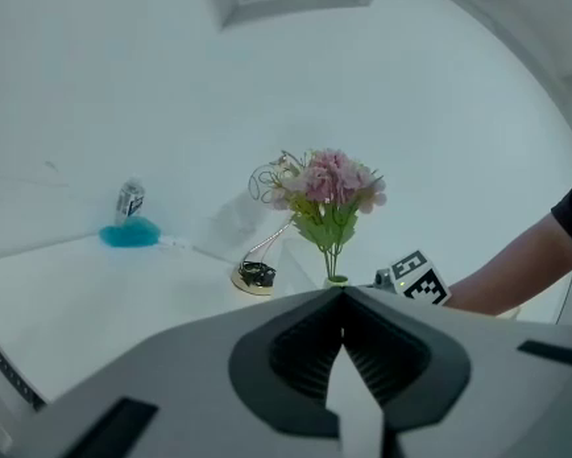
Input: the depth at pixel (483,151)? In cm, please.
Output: 61.3
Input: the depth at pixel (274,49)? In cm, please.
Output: 58.3
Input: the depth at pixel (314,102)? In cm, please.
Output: 61.7
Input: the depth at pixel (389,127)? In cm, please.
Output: 62.1
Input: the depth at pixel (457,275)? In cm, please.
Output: 73.6
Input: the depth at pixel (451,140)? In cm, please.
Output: 61.5
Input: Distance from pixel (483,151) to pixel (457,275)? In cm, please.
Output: 64.2
